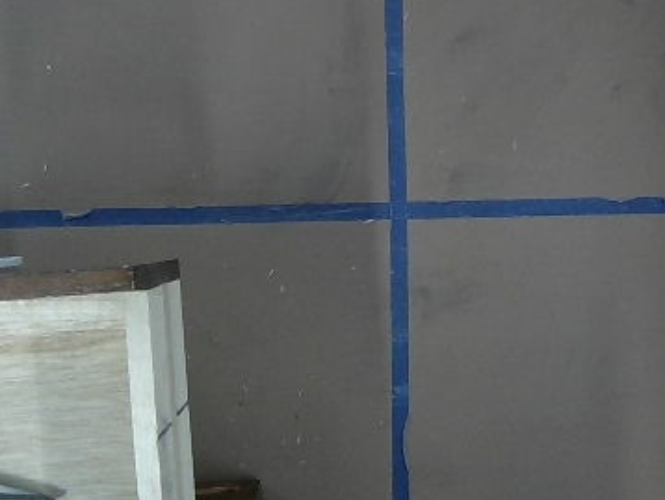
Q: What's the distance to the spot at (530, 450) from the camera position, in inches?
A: Close to 19.8 inches.
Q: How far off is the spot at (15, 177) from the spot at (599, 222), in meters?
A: I'd say 0.330 meters.
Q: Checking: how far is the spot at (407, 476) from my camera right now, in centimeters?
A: Looks like 50.5 centimeters.
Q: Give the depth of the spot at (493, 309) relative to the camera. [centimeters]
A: It's roughly 49.4 centimeters from the lens.
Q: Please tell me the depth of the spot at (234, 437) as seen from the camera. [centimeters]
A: Roughly 50.4 centimeters from the viewpoint.
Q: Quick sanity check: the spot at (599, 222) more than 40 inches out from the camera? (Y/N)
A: N
